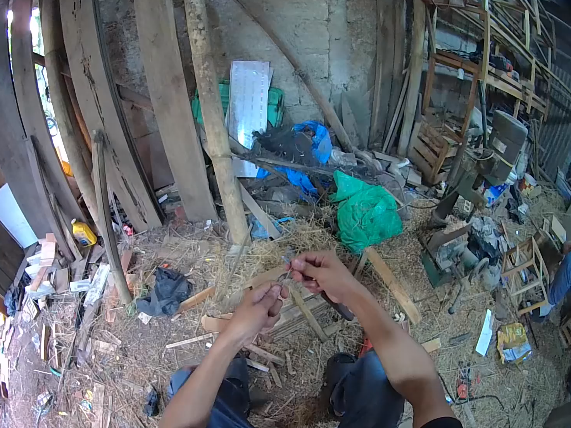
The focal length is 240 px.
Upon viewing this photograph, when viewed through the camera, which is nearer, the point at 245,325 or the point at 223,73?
the point at 245,325

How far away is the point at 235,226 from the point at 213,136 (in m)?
0.382

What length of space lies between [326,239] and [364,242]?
17.1 cm

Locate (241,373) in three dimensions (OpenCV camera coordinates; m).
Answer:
(-0.144, 0.561, 0.693)

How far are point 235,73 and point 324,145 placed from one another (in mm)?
650

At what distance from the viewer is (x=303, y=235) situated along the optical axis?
101.5 centimetres

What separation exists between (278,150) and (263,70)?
0.522 m

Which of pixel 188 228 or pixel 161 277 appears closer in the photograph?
pixel 161 277

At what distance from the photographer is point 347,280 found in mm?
367

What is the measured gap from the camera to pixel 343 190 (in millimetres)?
1035

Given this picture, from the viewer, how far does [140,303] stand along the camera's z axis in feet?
2.758

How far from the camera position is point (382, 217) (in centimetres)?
100.1

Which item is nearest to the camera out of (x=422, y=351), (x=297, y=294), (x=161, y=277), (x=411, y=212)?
(x=422, y=351)

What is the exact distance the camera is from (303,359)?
2.435 feet

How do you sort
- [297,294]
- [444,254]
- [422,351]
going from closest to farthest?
[422,351] < [297,294] < [444,254]

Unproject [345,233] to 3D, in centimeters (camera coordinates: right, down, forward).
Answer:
(25.4, 8.1, 98.6)

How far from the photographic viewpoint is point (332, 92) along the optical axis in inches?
55.16

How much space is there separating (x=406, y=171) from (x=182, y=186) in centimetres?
135.8

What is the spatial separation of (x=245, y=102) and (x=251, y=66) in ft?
0.712

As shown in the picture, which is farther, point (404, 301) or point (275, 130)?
point (275, 130)

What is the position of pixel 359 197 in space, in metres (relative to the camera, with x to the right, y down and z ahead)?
(0.328, -0.073, 1.025)

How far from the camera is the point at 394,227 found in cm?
97.4

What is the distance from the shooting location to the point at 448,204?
0.830m
